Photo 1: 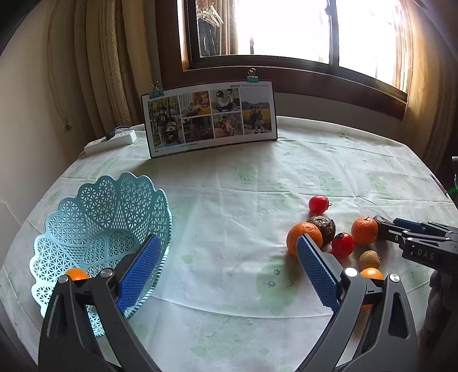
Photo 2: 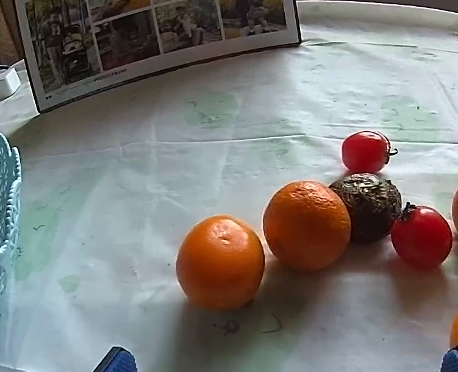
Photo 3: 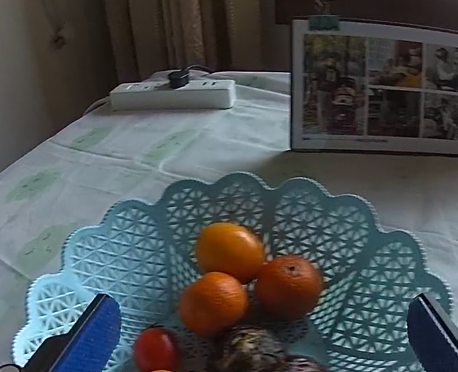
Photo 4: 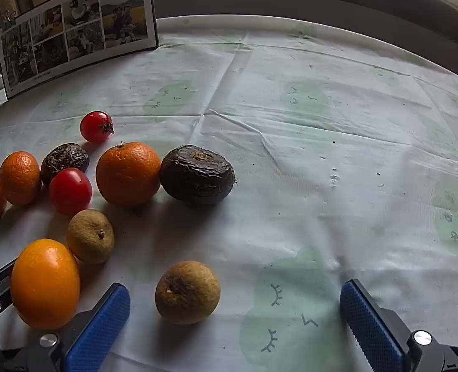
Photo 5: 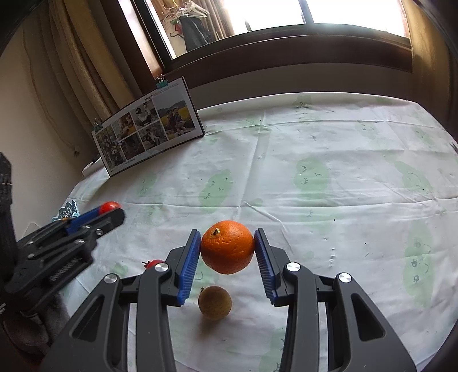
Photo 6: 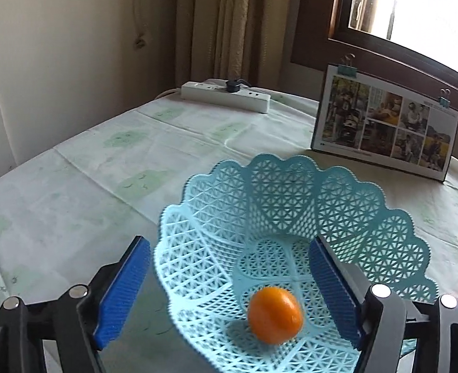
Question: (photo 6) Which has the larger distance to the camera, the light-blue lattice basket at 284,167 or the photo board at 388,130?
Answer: photo board

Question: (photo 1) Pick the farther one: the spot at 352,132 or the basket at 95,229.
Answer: spot at 352,132

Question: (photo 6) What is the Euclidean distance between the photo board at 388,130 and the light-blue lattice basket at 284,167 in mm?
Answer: 249

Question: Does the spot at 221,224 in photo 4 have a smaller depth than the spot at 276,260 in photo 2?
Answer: yes

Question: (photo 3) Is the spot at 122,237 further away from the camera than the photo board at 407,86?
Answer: no

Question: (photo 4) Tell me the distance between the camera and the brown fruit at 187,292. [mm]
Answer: 90

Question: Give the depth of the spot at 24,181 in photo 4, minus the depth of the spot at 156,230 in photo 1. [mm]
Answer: -47

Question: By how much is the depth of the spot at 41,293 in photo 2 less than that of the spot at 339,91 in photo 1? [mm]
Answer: 403

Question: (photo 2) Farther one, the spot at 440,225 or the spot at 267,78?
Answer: spot at 267,78

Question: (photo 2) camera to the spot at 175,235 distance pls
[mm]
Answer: 198

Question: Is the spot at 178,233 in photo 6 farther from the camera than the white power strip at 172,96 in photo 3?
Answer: no

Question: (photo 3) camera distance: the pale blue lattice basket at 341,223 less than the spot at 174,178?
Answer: yes

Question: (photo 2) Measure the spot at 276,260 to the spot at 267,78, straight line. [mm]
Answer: 203

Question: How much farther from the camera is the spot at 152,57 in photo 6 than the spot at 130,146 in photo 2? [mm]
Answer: 472

